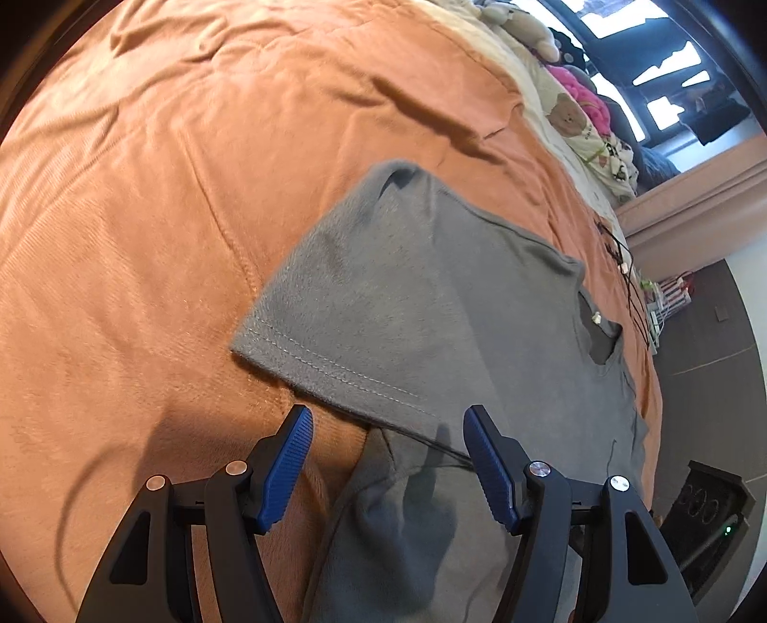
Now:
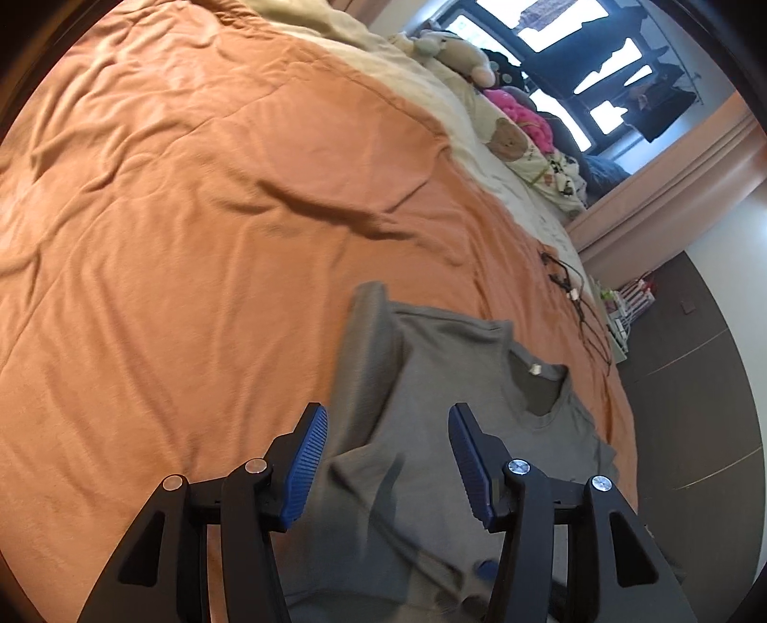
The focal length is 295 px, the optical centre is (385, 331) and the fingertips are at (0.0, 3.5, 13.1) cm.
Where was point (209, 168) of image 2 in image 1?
[318, 62]
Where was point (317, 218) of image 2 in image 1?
[421, 123]
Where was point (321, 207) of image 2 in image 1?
[429, 113]
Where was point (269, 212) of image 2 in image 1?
[379, 107]
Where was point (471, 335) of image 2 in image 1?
[553, 262]
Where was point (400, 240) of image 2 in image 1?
[492, 164]
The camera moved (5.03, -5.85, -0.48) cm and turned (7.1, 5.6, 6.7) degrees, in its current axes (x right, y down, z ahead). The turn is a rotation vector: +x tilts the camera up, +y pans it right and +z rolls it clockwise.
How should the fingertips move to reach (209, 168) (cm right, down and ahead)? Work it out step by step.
Same point in image 1: (318, 62)
Lens distortion: too large to triangulate
Estimated depth ~ 19.0 cm
Right of the camera ~ -15.1 cm
Down from the camera ~ -13.9 cm
From the fingertips = (right, down, depth) - fingertips = (-15.1, -13.9, 19.0) - (0.0, 3.5, 13.1) = (-15.1, -17.4, 5.9) cm
Between the fingers? no
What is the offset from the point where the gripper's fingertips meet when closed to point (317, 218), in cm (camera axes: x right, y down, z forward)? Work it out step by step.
Same point in image 1: (421, 123)
Lens distortion: too large to triangulate
Estimated depth ~ 23.9 cm
Right of the camera ~ -6.0 cm
Down from the camera ~ -9.9 cm
From the fingertips = (right, down, depth) - fingertips = (-6.0, -9.9, 23.9) - (0.0, 3.5, 13.1) = (-6.0, -13.4, 10.8) cm
Between the fingers? no
